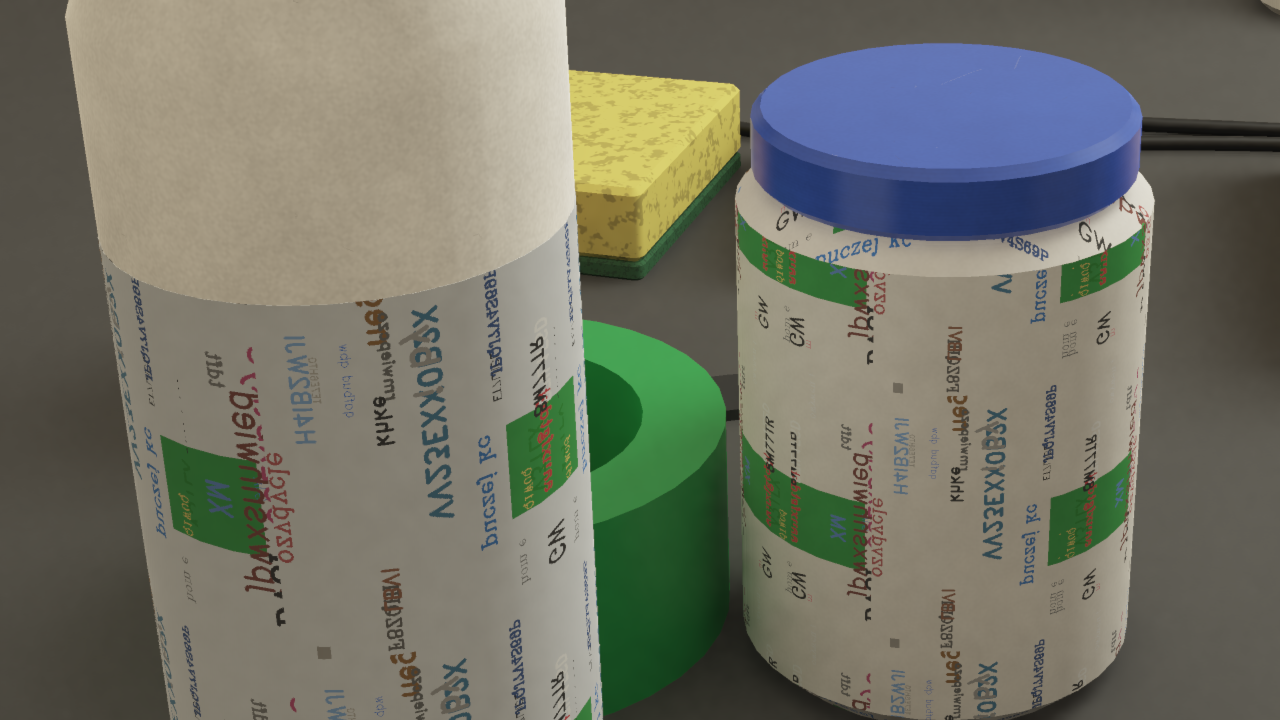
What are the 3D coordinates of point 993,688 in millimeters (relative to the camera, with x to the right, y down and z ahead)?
(74, 69, 483)

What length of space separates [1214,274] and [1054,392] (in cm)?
26.1

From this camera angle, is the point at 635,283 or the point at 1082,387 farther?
the point at 635,283

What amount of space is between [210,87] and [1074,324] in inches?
7.70

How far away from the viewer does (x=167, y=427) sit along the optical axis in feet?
1.171

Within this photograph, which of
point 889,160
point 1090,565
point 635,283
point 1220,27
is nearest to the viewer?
point 889,160

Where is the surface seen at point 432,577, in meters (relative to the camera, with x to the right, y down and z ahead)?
(-0.032, 0.034, 0.361)

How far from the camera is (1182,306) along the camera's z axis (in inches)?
26.73

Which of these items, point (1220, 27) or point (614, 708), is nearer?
point (614, 708)

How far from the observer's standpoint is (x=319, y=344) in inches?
13.38

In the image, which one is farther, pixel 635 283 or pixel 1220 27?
pixel 1220 27

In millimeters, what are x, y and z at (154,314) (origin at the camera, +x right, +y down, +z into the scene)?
(-73, -7, 348)

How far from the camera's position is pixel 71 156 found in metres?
0.826

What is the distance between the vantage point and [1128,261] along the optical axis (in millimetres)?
457

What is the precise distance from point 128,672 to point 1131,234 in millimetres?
243

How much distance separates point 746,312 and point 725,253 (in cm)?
24.8

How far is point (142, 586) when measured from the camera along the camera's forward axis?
0.558 meters

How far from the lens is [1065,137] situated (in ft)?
1.475

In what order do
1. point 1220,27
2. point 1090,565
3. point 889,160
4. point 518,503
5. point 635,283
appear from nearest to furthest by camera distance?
point 518,503 < point 889,160 < point 1090,565 < point 635,283 < point 1220,27

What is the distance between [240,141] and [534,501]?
78mm

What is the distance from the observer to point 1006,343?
1.469 ft

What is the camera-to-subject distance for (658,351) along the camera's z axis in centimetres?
55.4

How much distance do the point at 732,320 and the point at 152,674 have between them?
22.6 cm
